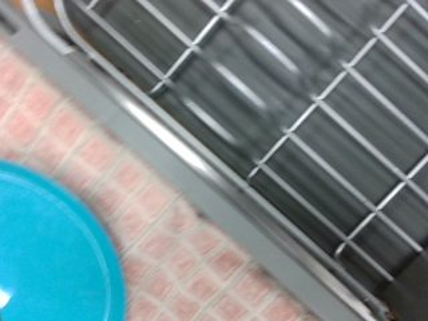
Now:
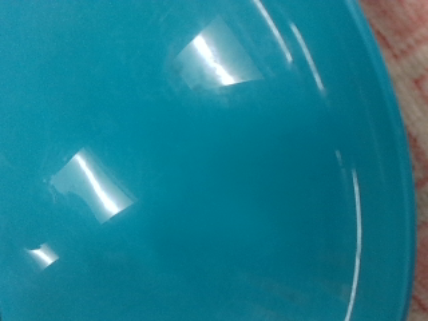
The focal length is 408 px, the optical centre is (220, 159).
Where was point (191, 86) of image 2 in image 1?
[47, 235]
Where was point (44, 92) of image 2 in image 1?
out of view
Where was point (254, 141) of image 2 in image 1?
[71, 248]
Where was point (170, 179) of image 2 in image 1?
[44, 267]
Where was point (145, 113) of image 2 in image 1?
[31, 246]
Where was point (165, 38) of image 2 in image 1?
[35, 222]
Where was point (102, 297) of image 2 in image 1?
out of view
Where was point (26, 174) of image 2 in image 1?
out of view
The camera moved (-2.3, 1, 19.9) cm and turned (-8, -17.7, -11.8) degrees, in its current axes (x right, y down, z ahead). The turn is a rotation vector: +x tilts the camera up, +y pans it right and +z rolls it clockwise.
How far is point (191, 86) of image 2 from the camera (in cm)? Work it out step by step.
In image 1: (47, 235)
Lens distortion: small
Corrected for the turn = (47, 235) rotated by (8, 17.7, 11.8) degrees = (178, 152)
Parallax in y = 152 - 86 = 66 px
Pixels from centre = 152 - 159 = -7 px
Depth = (focal length · move down - pixels from centre · move ahead) / parallax = (408 · 1 - (-7) · 19.9) / 66 = (408 - (-139.3)) / 66 = 547.3 / 66 = 8.3 cm
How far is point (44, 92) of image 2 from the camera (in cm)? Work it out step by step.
In image 1: out of view, so can't triangulate
Depth by eye ≈ 9.9 cm
